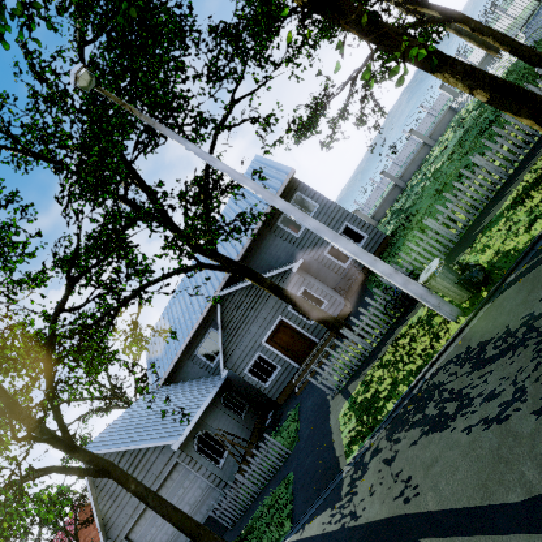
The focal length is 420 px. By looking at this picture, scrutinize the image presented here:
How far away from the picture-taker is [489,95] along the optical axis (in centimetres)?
976

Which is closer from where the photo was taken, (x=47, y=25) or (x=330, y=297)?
(x=47, y=25)

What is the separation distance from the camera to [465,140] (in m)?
21.7

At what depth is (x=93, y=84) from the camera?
779 cm

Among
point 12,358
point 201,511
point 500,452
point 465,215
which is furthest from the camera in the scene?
point 201,511

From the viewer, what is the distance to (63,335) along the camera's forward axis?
13.9m

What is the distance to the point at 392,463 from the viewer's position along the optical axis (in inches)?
303

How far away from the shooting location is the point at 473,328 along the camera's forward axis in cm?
857

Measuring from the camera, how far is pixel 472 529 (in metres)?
4.98

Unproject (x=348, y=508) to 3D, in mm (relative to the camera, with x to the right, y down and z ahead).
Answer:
(1488, 4681, 7986)

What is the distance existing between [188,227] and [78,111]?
13.1 ft

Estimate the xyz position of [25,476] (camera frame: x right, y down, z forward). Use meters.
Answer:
(-6.95, 5.81, 10.51)

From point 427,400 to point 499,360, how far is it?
170 cm

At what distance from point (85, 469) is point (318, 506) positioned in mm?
7255

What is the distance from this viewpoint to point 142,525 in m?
17.1

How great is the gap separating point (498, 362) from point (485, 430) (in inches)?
52.0

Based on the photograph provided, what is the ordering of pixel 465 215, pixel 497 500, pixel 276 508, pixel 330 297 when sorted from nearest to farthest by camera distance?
pixel 497 500, pixel 276 508, pixel 465 215, pixel 330 297

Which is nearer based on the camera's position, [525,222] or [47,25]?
[47,25]

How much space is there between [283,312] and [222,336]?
11.1ft

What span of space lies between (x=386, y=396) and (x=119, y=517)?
14.4 m

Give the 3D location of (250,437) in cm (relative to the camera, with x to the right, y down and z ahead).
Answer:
(-110, 859, 2071)

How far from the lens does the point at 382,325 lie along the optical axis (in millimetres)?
13296
